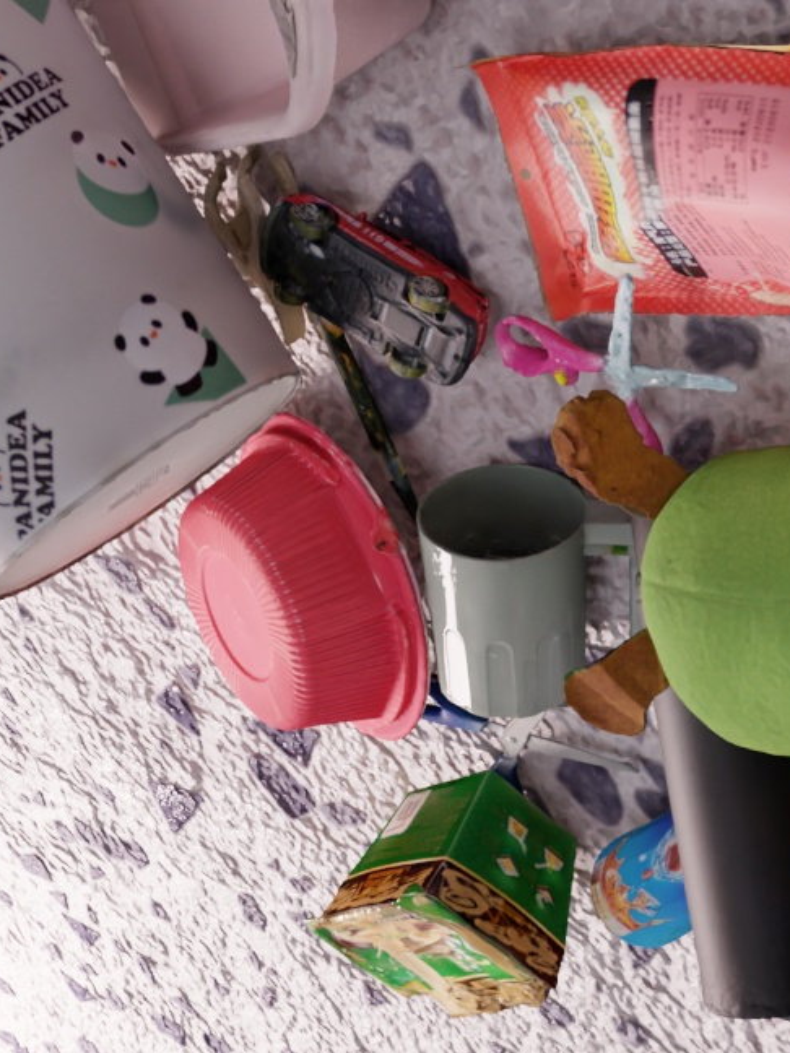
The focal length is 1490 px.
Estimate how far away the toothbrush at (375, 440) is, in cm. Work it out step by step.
Edge pixels: (316, 315), (414, 529)
Physical size parallel to the image plane ~ 12.4 cm
Size in the image = sqrt((414 - 316)**2 + (529 - 315)**2) = 235 px
Depth = focal length * physical size / size in the image = 1490 * 12.4 / 235 = 78.6 cm
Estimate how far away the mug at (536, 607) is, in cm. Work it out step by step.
Edge pixels: (521, 464), (521, 717)
Physical size parallel to the image plane ~ 12.7 cm
Size in the image = 717 - 464 = 253 px
Depth = focal length * physical size / size in the image = 1490 * 12.7 / 253 = 74.8 cm
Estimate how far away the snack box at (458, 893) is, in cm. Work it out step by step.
Edge pixels: (538, 807), (399, 993)
Physical size parallel to the image plane ~ 13.4 cm
Size in the image = sqrt((538 - 399)**2 + (993 - 807)**2) = 232 px
Depth = focal length * physical size / size in the image = 1490 * 13.4 / 232 = 86.1 cm
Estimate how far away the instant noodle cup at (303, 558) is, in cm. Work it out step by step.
Edge pixels: (263, 425), (396, 740)
Physical size parallel to the image plane ~ 18.6 cm
Size in the image = sqrt((396 - 263)**2 + (740 - 425)**2) = 342 px
Depth = focal length * physical size / size in the image = 1490 * 18.6 / 342 = 81.0 cm
